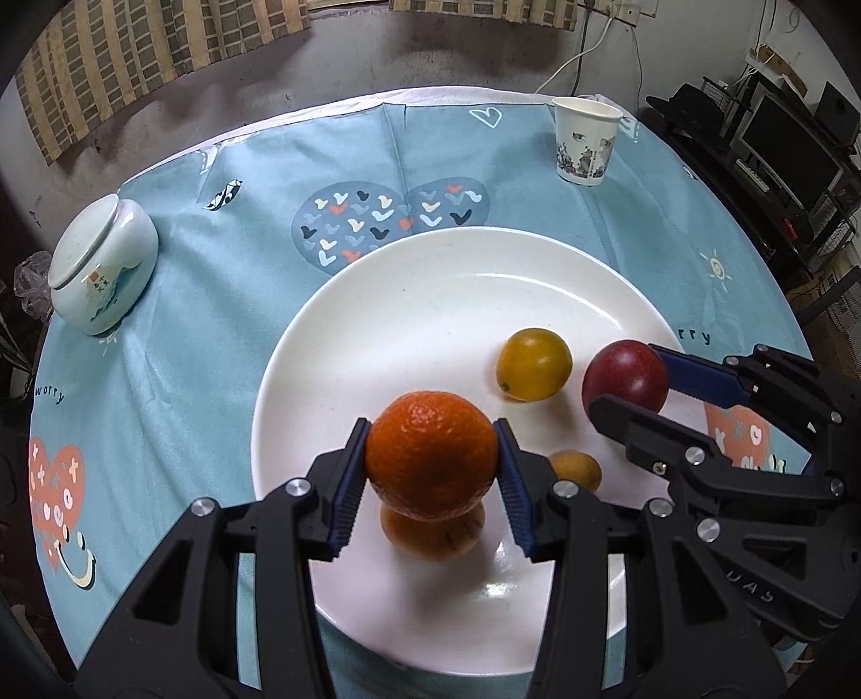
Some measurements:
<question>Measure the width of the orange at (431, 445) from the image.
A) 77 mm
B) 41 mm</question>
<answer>B</answer>
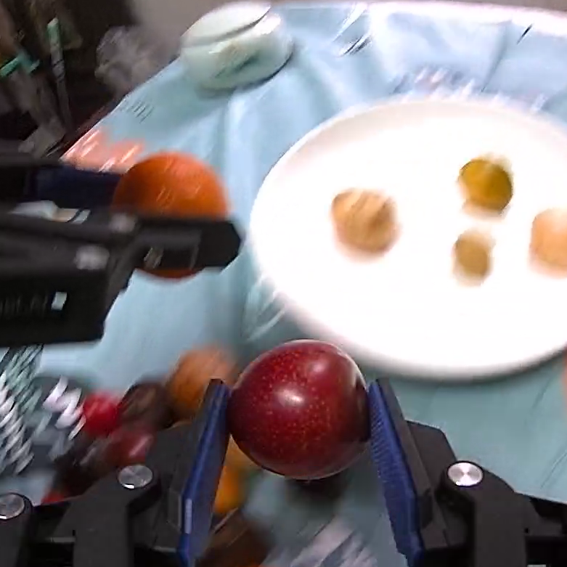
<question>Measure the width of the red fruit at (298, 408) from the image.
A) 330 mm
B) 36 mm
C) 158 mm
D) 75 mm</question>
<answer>B</answer>
